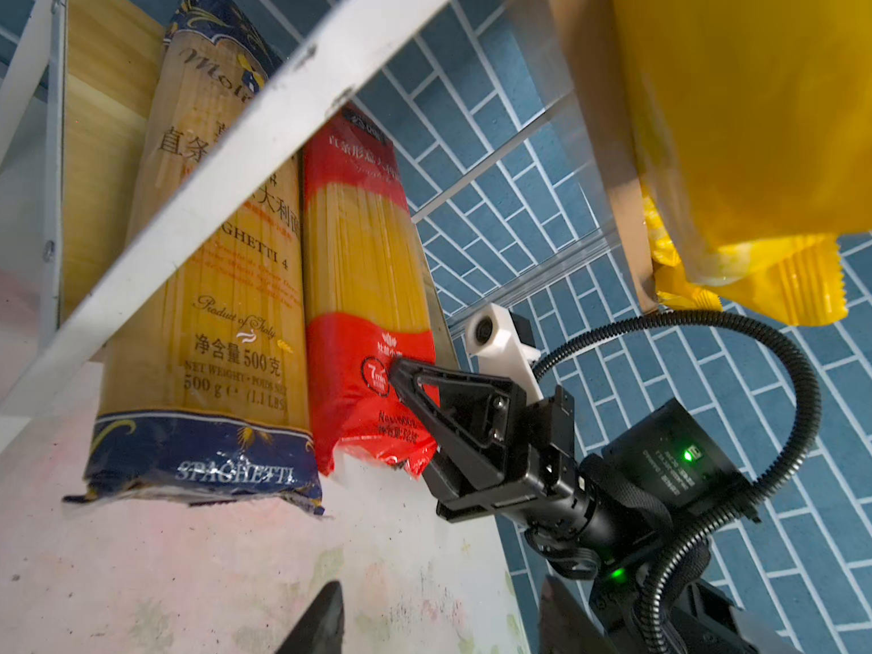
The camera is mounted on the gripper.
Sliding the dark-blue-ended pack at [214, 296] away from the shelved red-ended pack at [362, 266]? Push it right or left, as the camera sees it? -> Left
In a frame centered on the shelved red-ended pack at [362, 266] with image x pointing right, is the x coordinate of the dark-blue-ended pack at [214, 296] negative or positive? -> Negative
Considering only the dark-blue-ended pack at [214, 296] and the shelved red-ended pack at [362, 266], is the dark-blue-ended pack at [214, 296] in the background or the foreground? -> The foreground
